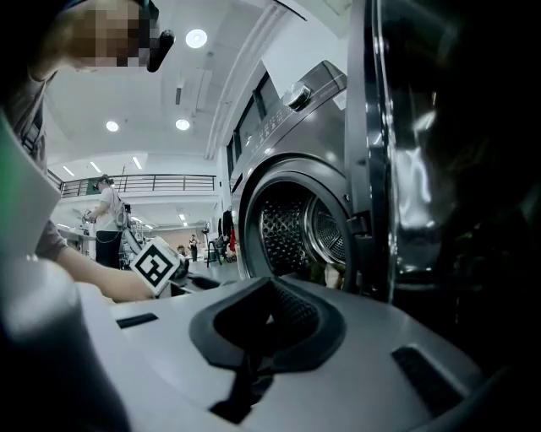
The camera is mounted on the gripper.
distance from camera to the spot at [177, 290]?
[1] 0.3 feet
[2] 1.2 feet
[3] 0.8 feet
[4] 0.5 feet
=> [4]
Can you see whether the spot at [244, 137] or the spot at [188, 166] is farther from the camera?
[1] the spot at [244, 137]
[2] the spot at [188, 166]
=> [2]
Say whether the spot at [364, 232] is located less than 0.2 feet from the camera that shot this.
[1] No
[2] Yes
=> [1]
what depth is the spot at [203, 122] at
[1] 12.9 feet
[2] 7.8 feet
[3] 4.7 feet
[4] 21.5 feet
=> [1]
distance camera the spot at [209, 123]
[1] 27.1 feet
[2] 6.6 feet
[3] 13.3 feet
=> [3]
